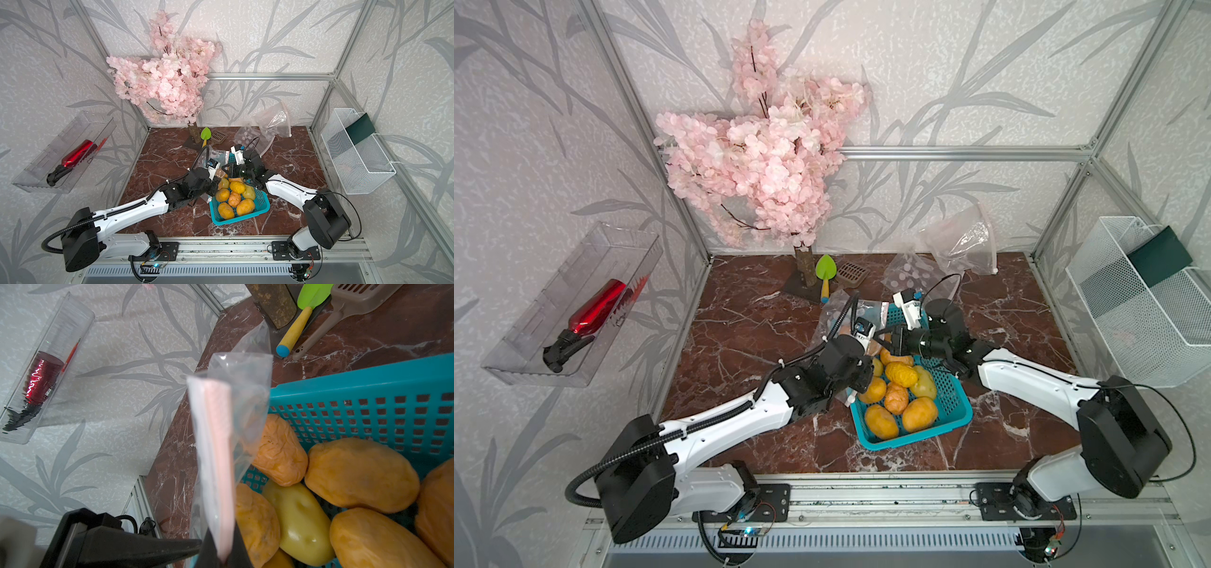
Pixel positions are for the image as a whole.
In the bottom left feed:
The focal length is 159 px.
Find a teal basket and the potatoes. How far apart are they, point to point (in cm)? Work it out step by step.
Teal basket: at (368, 382), depth ≈ 12.3 cm
Potatoes: at (361, 473), depth ≈ 14.2 cm
Gap across the image ≈ 7.2 cm
Depth gap = 14.2 - 12.3 = 1.9 cm
Straight-line distance = sqrt(gap across the image^2 + depth gap^2) = sqrt(7.2^2 + 1.9^2) = 7.4 cm
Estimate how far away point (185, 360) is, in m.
0.66
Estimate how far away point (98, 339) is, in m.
0.49
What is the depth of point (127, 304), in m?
0.51
